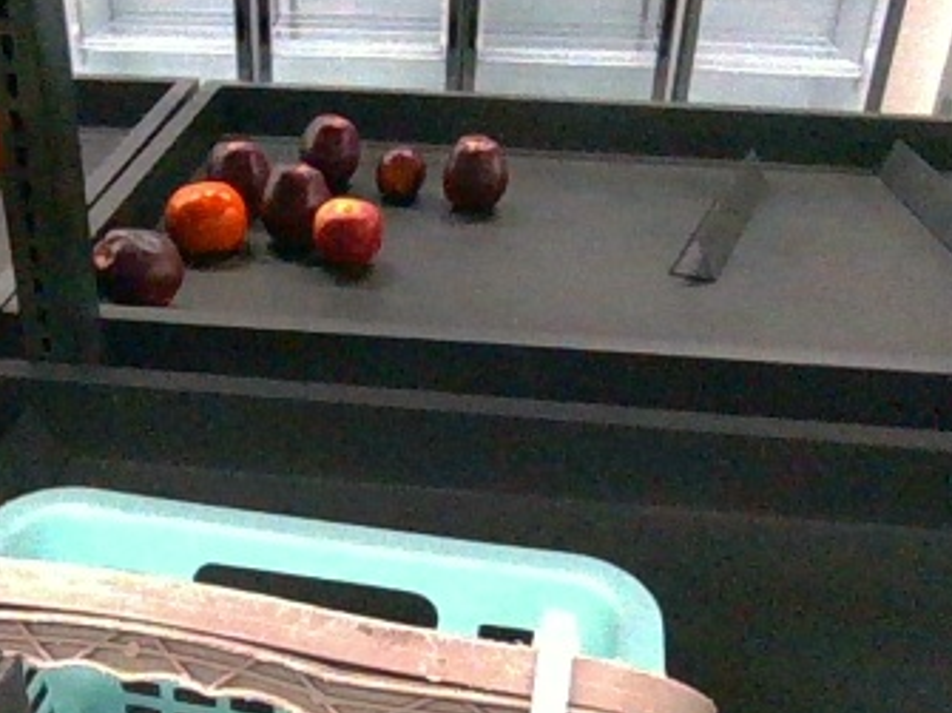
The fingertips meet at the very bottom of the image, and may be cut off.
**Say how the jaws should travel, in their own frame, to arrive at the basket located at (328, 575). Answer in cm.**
3.0 cm to the left, 21.8 cm down and 31.0 cm forward

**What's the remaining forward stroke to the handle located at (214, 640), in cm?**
12.6 cm

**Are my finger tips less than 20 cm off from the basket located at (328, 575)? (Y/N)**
N

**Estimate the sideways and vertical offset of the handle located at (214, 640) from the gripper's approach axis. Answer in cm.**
4.7 cm to the left and 10.0 cm down

